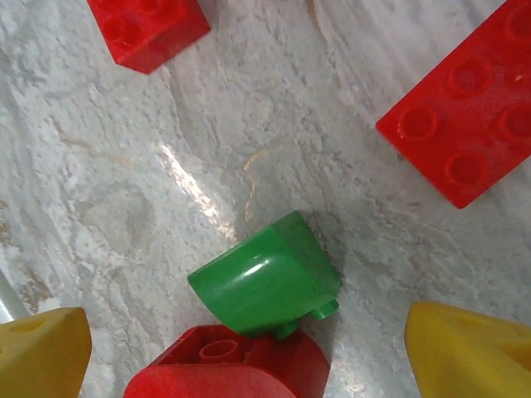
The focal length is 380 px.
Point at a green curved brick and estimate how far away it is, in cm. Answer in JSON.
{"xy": [267, 278], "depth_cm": 11.0}
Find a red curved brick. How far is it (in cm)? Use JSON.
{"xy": [228, 378], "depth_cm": 10.6}
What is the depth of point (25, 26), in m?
0.170
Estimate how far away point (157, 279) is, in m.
0.152
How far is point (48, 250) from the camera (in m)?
0.172
